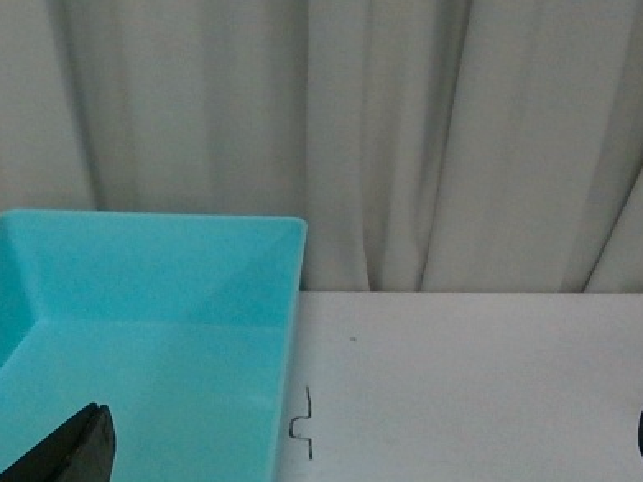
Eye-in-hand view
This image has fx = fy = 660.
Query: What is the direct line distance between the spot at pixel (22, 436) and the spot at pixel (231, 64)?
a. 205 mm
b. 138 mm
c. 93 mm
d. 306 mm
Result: d.
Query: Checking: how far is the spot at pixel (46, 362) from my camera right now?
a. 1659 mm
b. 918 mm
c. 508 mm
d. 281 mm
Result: c.
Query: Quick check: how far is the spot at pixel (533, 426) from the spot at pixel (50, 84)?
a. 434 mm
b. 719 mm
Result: a.
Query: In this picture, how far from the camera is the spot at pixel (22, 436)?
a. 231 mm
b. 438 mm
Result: b.
